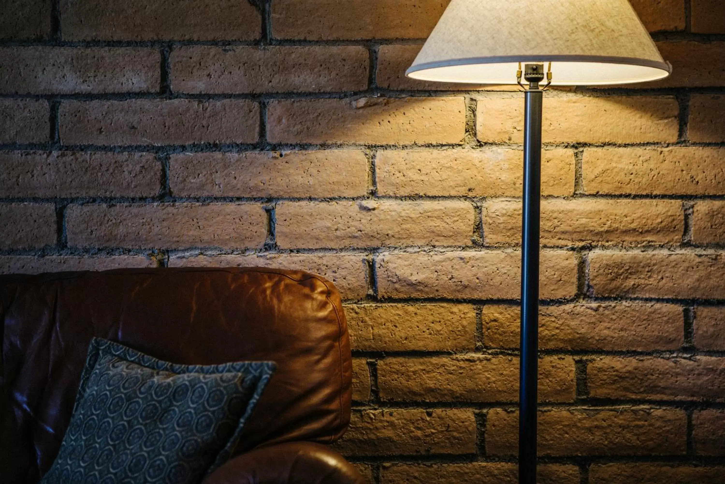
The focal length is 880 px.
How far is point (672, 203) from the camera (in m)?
1.753
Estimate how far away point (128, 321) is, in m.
1.574
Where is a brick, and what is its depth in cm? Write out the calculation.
Pixel: (583, 119)
Edge pixels: (478, 120), (678, 119)
Span in pixels = √((678 - 478)² + (120 - 119)²) = 200 px
Actual span ≈ 39.5 cm
Depth = focal length · actual span / span in pixels = 880 · 39.5 / 200 = 173.8 cm
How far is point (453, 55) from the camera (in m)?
1.372
